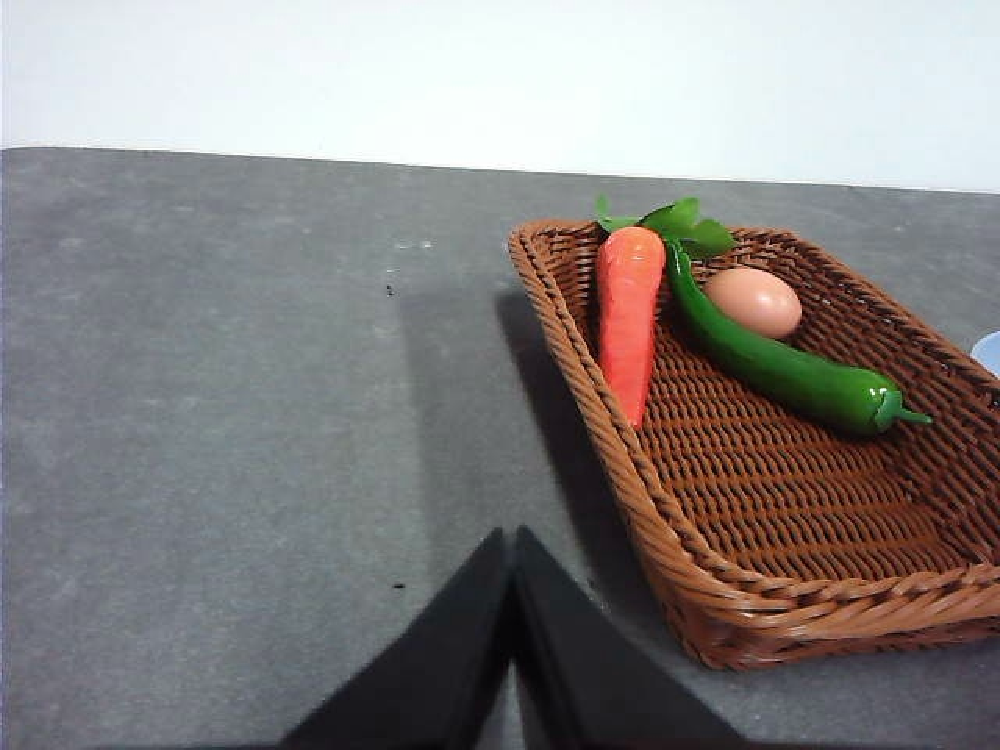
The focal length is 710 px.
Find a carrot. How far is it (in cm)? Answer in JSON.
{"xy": [628, 321], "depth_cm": 36.5}
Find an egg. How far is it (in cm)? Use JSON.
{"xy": [753, 302], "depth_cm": 41.1}
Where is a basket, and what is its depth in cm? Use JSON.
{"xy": [782, 586], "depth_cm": 19.6}
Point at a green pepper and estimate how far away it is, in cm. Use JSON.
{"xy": [774, 364], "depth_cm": 37.1}
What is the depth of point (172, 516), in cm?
28.5
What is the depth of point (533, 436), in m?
0.352
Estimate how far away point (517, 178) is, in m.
0.710
